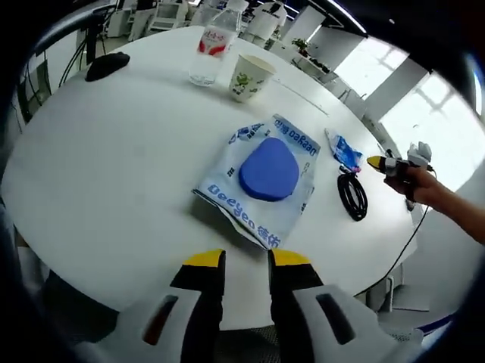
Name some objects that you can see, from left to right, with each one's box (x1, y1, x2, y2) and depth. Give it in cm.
- white plastic bag: [192, 115, 320, 249], 16.0 cm
- paper cup: [229, 54, 276, 102], 21.3 cm
- blue rounded object: [239, 138, 299, 202], 19.9 cm
- blue plastic packet: [325, 129, 362, 172], 37.8 cm
- black coiled cable: [337, 167, 368, 222], 30.7 cm

